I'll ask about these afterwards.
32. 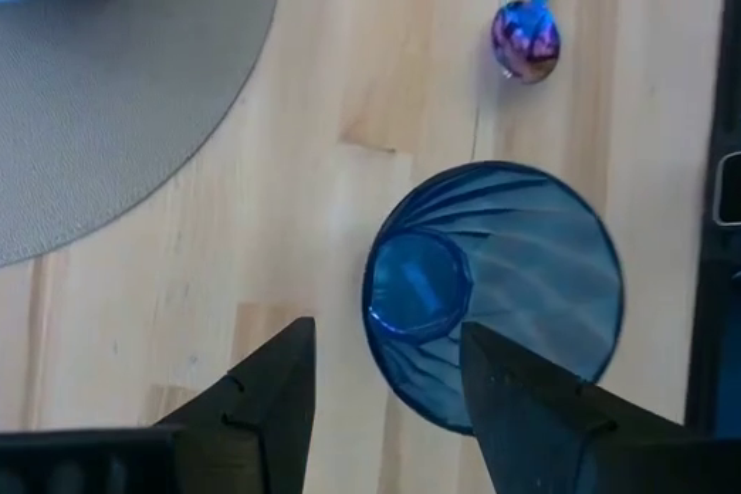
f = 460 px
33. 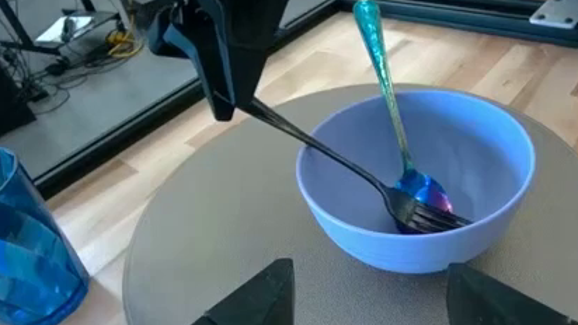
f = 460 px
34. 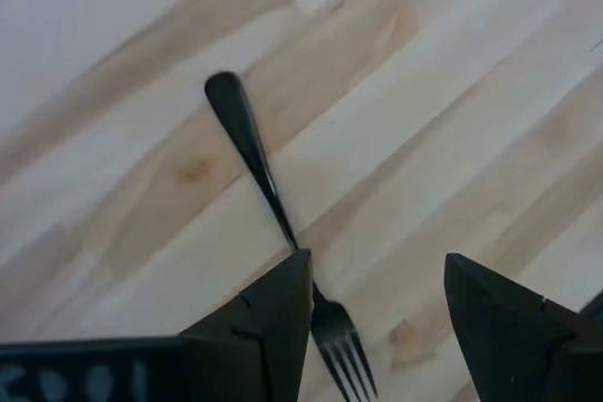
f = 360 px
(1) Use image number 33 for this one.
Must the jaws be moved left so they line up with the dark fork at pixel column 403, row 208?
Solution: nope
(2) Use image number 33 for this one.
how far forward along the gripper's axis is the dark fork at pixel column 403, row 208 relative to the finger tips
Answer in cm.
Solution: about 19.4 cm
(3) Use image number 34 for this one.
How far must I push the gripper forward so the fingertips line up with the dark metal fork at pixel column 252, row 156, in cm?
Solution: about 9.7 cm
